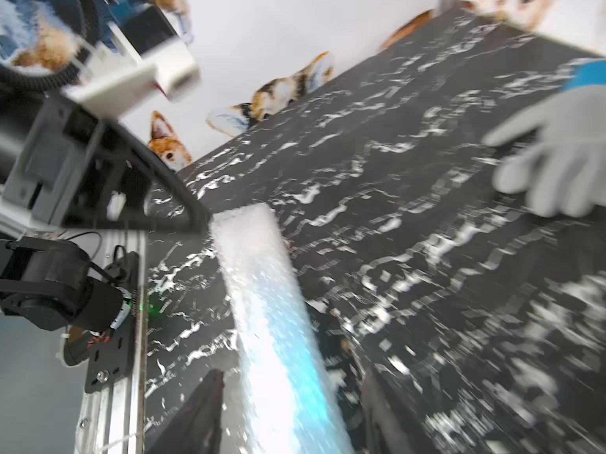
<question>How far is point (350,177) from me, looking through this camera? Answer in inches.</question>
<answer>15.5 inches</answer>
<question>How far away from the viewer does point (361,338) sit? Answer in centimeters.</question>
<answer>27.4 centimeters</answer>
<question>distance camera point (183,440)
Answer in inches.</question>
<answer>2.4 inches</answer>
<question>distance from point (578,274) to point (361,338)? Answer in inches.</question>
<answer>8.0 inches</answer>
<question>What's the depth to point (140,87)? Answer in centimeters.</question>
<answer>17.0 centimeters</answer>
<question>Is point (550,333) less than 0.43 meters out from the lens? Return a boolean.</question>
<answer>true</answer>
